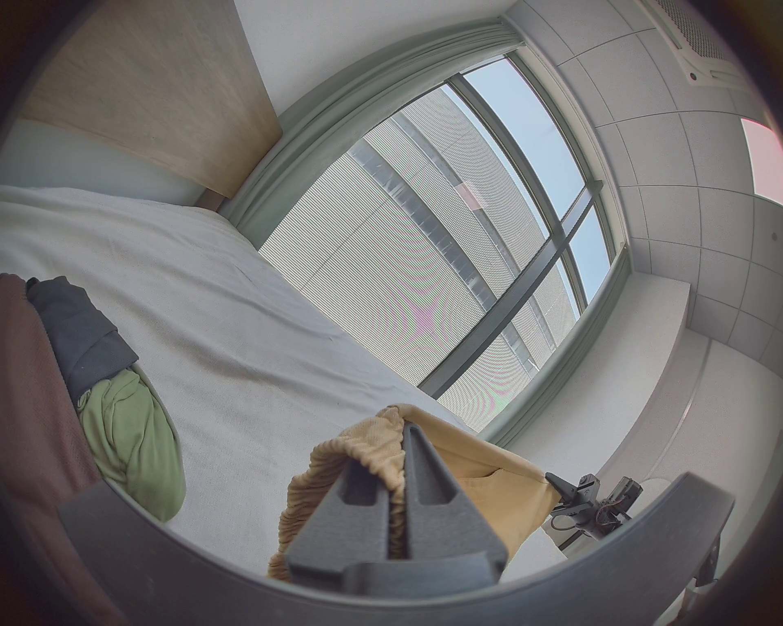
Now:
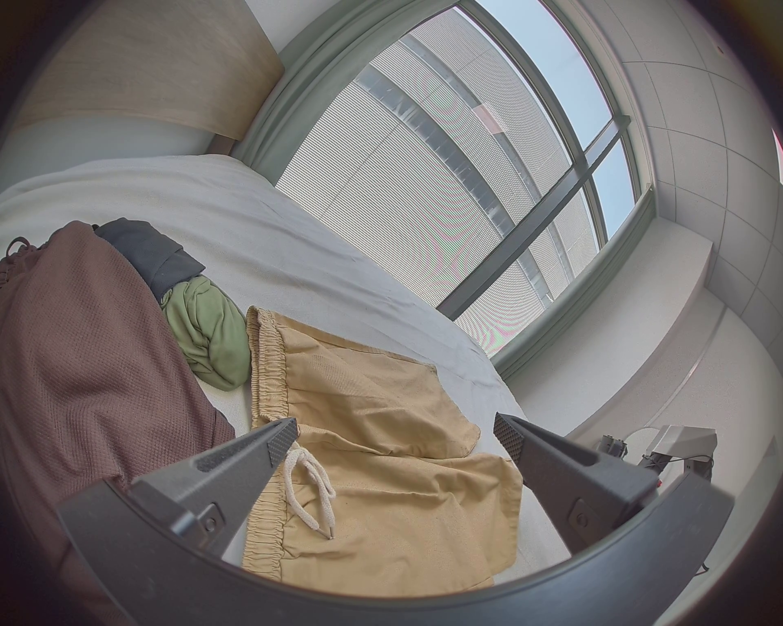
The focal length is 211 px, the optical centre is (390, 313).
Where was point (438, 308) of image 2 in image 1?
[421, 386]
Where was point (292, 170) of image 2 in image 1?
[278, 236]
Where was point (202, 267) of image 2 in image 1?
[135, 357]
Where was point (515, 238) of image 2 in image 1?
[497, 312]
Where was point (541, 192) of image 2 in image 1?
[519, 265]
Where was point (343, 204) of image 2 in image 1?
[325, 276]
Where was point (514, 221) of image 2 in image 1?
[495, 294]
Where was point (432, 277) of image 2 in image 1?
[415, 353]
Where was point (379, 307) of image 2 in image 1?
[354, 397]
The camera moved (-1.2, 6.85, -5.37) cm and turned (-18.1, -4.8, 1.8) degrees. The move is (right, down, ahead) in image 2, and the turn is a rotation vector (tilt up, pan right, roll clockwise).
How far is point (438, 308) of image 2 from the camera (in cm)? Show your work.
Same point in image 1: (421, 386)
Lens distortion: small
With the camera's turn undone = (421, 386) rotated by (18.1, 4.8, -1.8) degrees = (438, 316)
Shift in y = 316 - 308 = 8 px, too small to triangulate
Depth by eye ~ 156.4 cm
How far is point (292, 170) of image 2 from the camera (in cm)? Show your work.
Same point in image 1: (278, 236)
Lens distortion: too large to triangulate
Depth by eye ~ 88.8 cm
